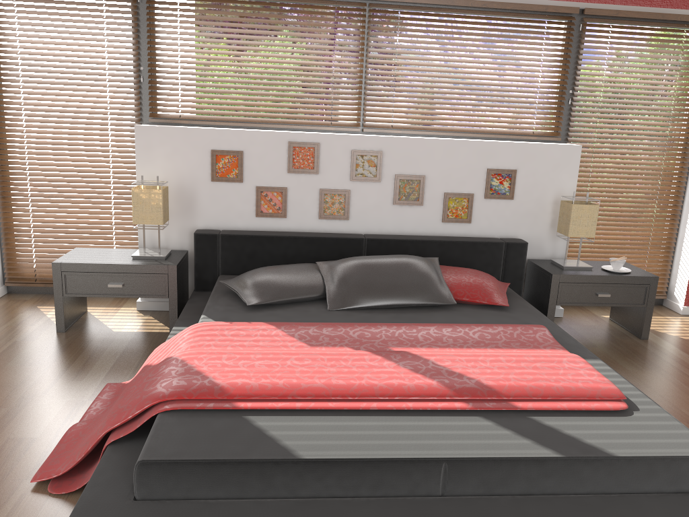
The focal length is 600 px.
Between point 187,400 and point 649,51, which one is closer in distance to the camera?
point 187,400

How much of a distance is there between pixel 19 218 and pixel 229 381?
270 cm

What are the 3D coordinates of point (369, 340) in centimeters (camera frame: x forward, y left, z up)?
(269, -11, -37)

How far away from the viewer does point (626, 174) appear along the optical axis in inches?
170

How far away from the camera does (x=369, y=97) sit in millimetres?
4066

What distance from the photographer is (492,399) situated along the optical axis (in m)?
2.18

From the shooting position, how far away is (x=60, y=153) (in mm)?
3970

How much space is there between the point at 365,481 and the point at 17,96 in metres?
3.46

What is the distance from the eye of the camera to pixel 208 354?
2.39 metres

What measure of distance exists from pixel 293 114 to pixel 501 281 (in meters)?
1.80

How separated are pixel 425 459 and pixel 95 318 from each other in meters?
2.68

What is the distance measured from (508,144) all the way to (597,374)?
197 centimetres

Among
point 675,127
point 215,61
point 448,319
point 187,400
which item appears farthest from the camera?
point 675,127

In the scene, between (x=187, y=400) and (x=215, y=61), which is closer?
(x=187, y=400)

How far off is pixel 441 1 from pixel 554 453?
3.08 meters

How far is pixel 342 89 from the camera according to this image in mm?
4081

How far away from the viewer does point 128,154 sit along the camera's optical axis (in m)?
4.06

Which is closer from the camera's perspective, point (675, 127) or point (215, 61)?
point (215, 61)

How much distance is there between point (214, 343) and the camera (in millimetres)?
2561

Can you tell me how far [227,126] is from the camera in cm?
404

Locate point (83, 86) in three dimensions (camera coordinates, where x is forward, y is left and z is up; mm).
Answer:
(3933, 1723, 1133)

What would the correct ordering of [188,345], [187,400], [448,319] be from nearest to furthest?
[187,400] → [188,345] → [448,319]

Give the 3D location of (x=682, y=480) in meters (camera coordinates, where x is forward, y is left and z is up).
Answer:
(1.91, -1.08, -0.71)
